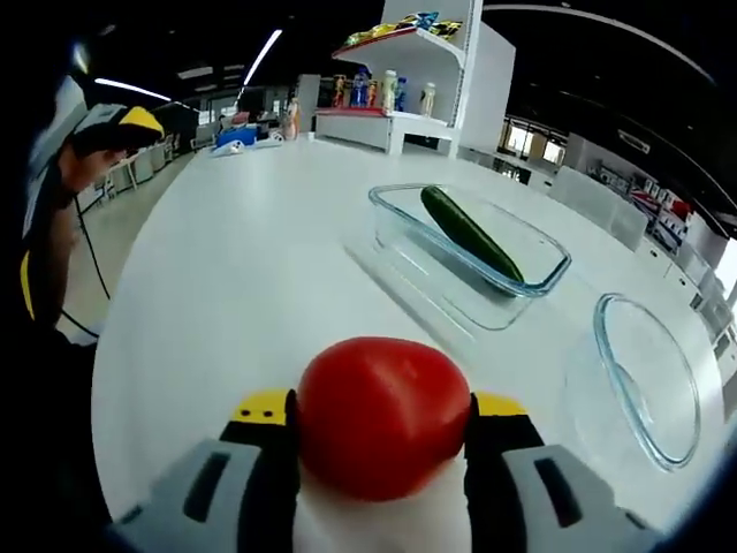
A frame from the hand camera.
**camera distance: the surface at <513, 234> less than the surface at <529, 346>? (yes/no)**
No.

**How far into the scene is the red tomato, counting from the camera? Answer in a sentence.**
The red tomato has a depth from the camera of 6.3 centimetres.

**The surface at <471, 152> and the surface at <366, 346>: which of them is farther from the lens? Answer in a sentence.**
Of the surface at <471, 152> and the surface at <366, 346>, the camera is farther from the surface at <471, 152>.

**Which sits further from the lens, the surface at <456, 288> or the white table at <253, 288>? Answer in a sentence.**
Of the white table at <253, 288> and the surface at <456, 288>, the camera is farther from the surface at <456, 288>.

